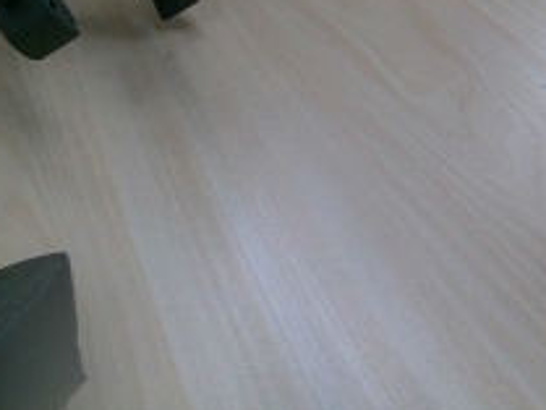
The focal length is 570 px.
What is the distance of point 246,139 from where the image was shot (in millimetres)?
218

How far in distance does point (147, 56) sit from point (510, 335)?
0.195m

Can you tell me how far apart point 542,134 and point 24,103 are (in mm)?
209

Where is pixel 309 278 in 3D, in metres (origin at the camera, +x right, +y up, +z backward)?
(0.011, -0.023, -0.173)

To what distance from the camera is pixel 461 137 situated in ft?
0.684

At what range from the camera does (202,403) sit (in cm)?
14.9

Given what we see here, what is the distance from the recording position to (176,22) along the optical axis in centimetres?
28.0

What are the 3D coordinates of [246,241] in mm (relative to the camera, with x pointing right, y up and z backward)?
(-8, -12, -185)

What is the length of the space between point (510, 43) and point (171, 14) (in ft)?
0.508

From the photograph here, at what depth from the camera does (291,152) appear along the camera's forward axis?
0.211 m

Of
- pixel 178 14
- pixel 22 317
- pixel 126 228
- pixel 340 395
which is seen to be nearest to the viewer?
pixel 22 317

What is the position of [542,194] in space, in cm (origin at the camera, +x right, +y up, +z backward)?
(9.0, 0.3, -18.6)

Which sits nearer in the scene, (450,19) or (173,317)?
(173,317)

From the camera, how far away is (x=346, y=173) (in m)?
0.201

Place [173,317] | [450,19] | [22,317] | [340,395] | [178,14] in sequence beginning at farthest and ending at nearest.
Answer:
[178,14], [450,19], [173,317], [340,395], [22,317]

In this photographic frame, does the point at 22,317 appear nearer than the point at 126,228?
Yes

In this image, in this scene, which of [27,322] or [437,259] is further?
[437,259]

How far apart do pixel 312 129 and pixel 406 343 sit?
0.096 metres

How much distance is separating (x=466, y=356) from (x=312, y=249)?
57 millimetres

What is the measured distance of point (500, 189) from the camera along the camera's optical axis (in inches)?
7.48

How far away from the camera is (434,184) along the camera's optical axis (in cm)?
19.4

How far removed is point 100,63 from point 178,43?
0.037 metres

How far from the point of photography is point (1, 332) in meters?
0.070
